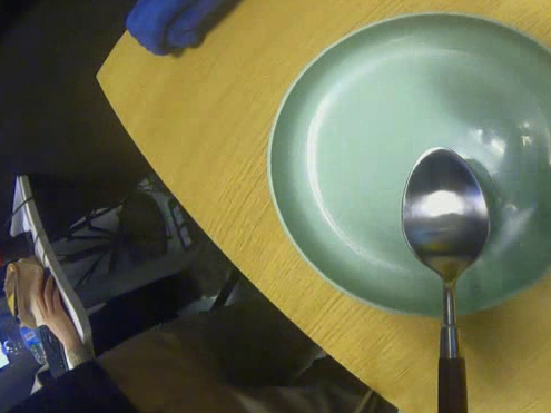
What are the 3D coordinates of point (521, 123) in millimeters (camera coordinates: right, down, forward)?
(134, -64, 175)

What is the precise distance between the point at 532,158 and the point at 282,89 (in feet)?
0.64

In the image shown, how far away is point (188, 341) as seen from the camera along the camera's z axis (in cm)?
34.1

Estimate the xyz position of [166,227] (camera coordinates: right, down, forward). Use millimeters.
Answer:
(-406, 61, 1299)

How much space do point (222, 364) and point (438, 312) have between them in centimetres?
22.8

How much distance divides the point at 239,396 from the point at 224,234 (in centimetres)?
16.3

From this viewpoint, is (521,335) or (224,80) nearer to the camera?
(521,335)

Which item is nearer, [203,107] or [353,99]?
[353,99]

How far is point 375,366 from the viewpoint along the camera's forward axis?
25.2cm

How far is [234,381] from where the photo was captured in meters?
0.31

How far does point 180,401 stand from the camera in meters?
0.27

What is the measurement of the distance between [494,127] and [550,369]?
0.20 meters

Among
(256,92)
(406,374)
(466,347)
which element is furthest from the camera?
(256,92)

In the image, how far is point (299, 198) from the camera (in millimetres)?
260

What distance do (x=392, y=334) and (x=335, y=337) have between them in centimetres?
5.0

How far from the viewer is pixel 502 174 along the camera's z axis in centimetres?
18.4

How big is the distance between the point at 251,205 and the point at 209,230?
0.06 m

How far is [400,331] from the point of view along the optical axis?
237mm

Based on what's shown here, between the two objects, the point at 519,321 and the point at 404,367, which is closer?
the point at 519,321

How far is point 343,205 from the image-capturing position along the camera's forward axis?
0.25 m

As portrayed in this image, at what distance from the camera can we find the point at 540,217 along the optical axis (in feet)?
0.55

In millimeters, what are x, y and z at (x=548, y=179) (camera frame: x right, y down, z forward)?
(148, -25, 165)

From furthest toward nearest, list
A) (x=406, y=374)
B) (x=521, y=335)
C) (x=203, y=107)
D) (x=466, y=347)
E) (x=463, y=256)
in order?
(x=203, y=107)
(x=406, y=374)
(x=466, y=347)
(x=521, y=335)
(x=463, y=256)
